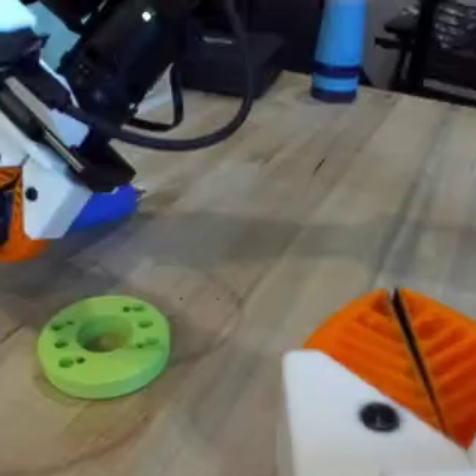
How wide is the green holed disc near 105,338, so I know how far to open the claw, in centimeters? 8.9 centimeters
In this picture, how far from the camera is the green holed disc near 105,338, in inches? 16.0 inches
